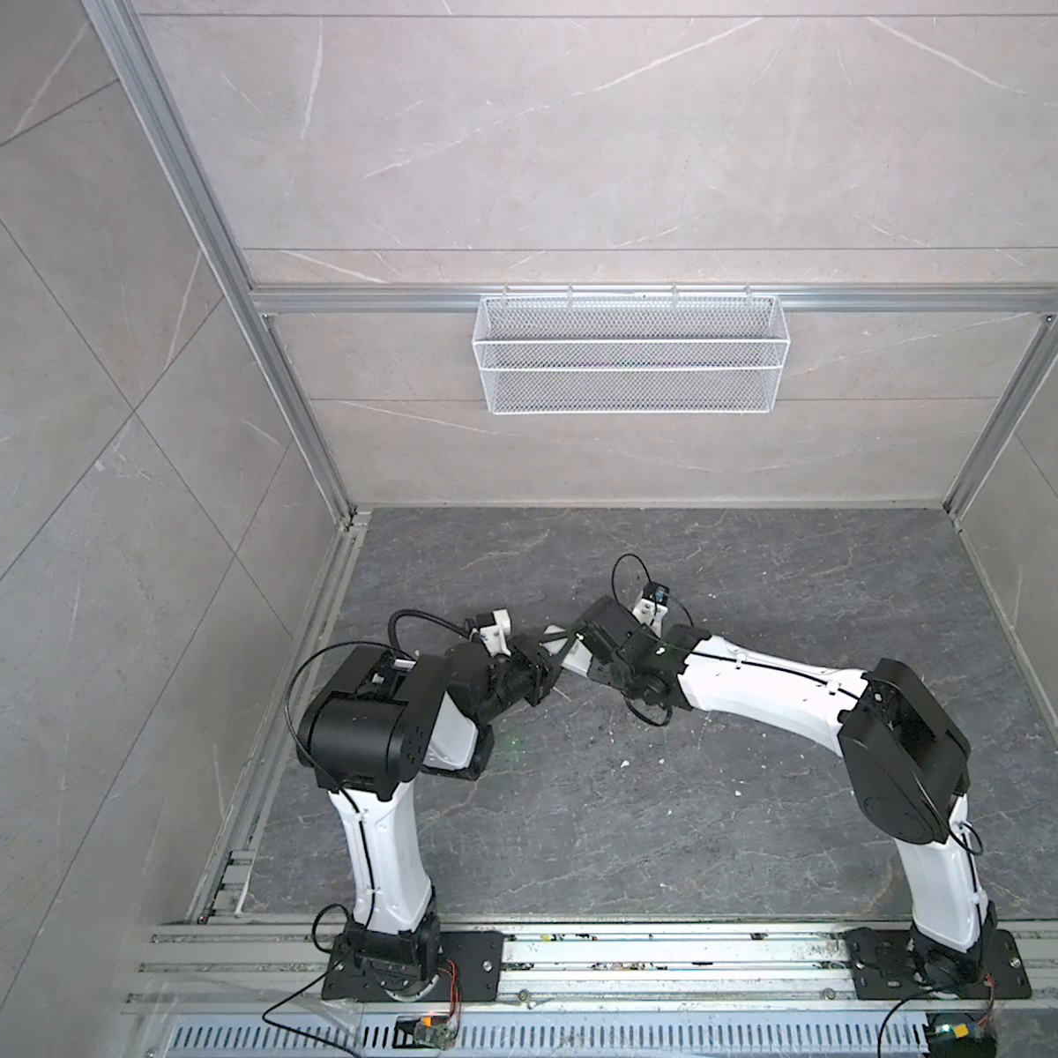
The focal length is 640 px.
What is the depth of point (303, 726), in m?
0.54
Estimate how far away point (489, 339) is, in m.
0.93
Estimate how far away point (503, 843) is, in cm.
84.3
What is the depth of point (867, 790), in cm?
52.6
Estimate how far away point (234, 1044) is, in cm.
70.7
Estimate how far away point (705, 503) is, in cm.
124.5
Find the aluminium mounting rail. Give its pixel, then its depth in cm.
(183, 967), 76.1 cm
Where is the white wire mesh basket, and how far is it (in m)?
(710, 360), 0.902 m
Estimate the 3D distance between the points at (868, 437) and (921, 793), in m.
0.78
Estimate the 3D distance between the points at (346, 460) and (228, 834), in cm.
64.0
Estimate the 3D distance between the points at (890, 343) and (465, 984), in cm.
105.6
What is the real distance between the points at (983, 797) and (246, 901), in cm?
97.6
